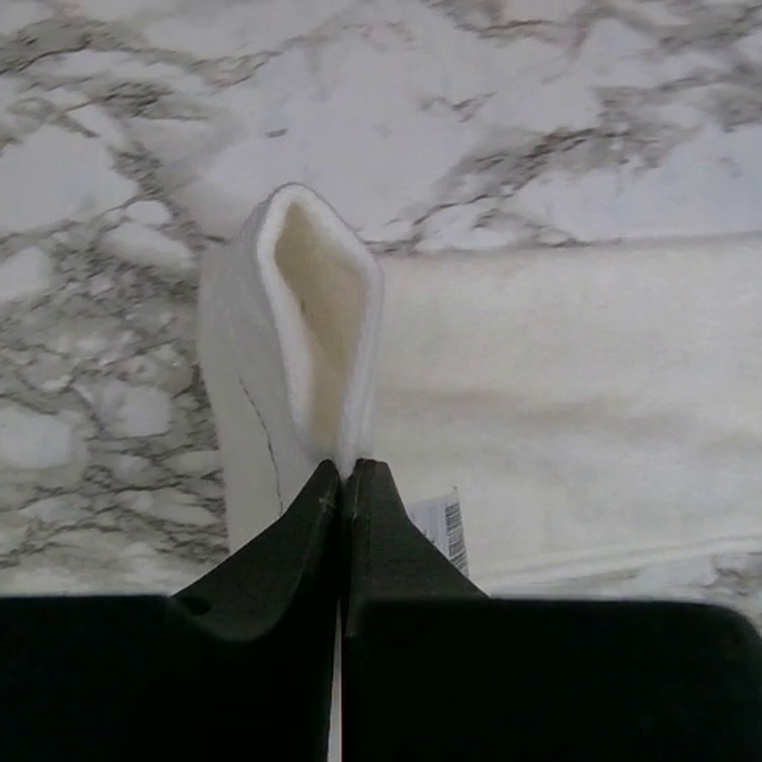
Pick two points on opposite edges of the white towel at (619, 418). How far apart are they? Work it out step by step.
True span ≈ 15.4 cm
Endpoints: (611, 569), (630, 246)
Span in pixels = √((630 − 611)² + (569 − 246)²) = 324 px
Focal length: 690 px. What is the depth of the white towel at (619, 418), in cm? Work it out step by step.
Depth = focal length × true span / span in pixels = 690 × 15.4 / 324 = 32.8 cm
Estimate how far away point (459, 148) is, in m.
0.307
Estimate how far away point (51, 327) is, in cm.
27.5
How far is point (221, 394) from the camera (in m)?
0.276
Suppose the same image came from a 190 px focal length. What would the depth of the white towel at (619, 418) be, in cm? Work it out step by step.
Depth = focal length × true span / span in pixels = 190 × 15.4 / 324 = 9.0 cm
